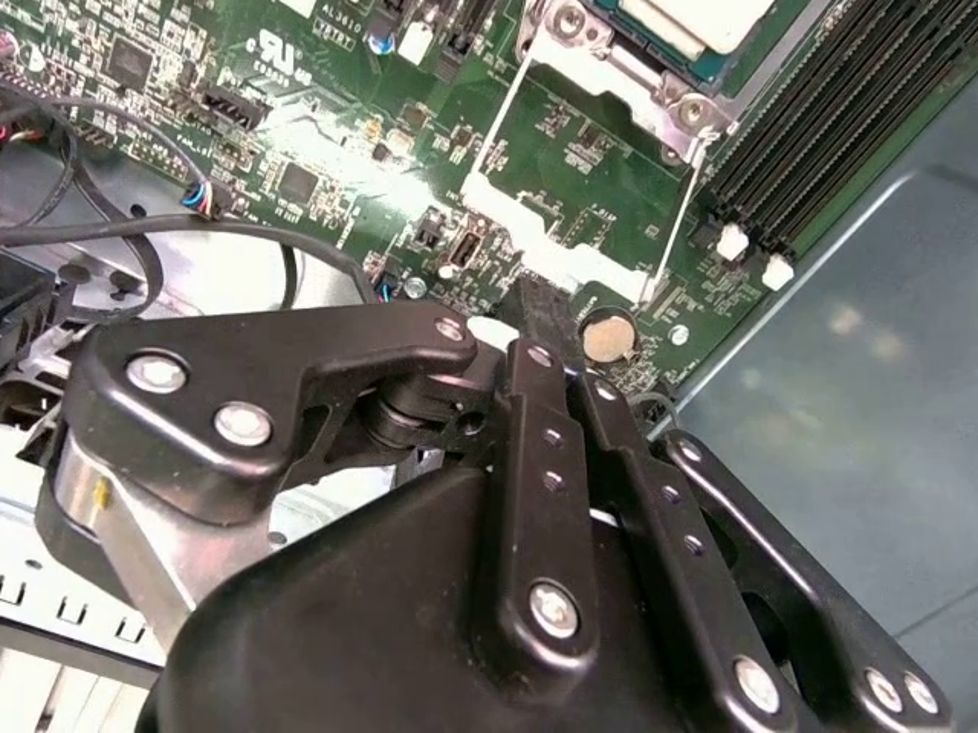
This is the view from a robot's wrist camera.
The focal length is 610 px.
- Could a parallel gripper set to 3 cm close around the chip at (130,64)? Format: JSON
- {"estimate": true}
